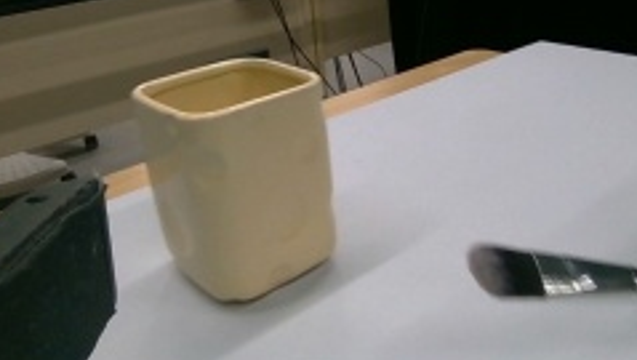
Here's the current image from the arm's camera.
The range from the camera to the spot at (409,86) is 672 mm.
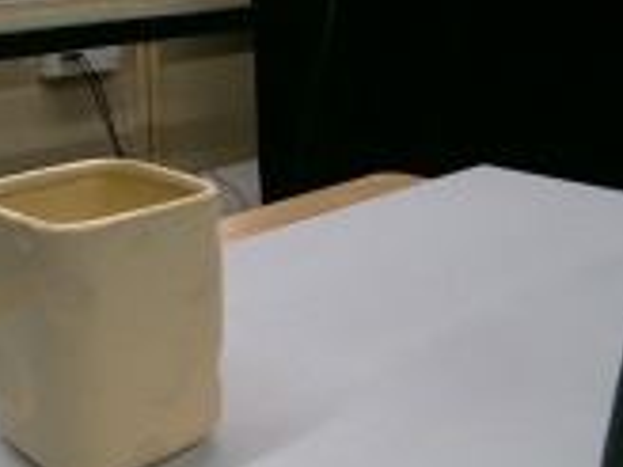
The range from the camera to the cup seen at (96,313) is 272 mm.
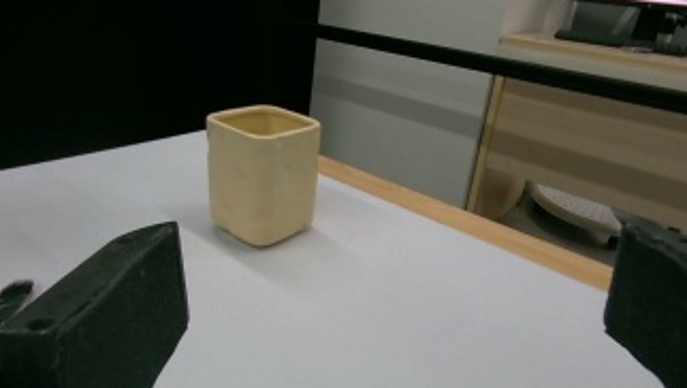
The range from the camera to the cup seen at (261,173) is 389 mm.
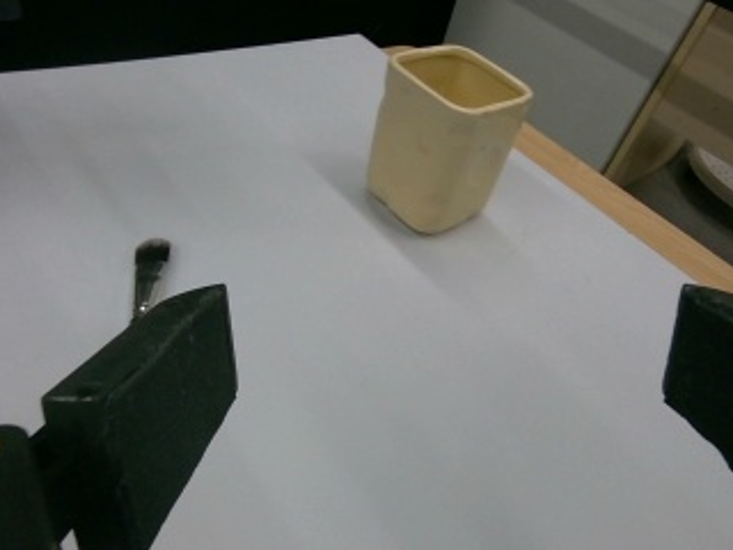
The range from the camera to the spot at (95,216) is 339 mm.
